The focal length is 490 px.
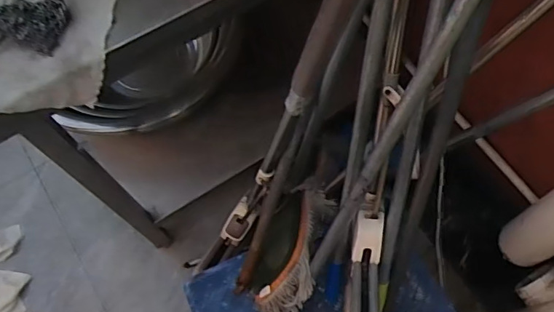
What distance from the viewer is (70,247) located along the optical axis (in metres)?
1.297

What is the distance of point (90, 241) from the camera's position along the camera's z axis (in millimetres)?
1294

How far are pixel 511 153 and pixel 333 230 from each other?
19.99 inches

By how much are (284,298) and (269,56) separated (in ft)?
2.048

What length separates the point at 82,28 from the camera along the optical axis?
2.017 ft

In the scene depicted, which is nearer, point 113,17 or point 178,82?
point 113,17

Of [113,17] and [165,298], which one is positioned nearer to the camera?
[113,17]

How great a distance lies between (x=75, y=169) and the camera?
81.7 centimetres

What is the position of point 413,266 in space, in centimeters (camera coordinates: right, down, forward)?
(29.8, 24.2, 105.2)

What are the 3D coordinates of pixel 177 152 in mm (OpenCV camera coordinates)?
(-242, -8, 1221)

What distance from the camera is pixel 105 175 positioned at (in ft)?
3.068

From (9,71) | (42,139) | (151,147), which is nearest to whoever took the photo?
(9,71)

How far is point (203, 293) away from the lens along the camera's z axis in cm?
104.5

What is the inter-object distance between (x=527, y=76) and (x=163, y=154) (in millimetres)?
824

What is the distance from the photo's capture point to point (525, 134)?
100.4 centimetres

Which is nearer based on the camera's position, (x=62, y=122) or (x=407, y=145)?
(x=407, y=145)

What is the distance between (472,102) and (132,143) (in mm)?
778

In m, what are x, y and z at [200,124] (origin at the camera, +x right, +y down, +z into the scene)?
(-0.190, -0.077, 1.251)

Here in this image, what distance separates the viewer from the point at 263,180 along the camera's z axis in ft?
3.095

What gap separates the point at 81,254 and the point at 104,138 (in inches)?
13.57

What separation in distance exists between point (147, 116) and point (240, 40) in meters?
0.292

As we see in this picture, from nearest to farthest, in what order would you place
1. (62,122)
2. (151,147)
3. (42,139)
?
1. (42,139)
2. (62,122)
3. (151,147)

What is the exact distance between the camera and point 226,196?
1268mm
